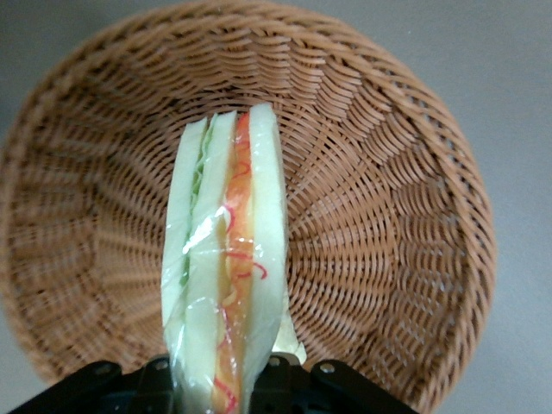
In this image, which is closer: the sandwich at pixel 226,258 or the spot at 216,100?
the sandwich at pixel 226,258

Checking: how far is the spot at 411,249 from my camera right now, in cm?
around 21.5 cm

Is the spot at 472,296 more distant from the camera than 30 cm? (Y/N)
N

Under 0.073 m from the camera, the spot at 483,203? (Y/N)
N

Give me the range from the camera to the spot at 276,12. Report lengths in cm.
around 15.9 cm

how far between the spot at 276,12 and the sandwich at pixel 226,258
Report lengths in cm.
around 11.9 cm

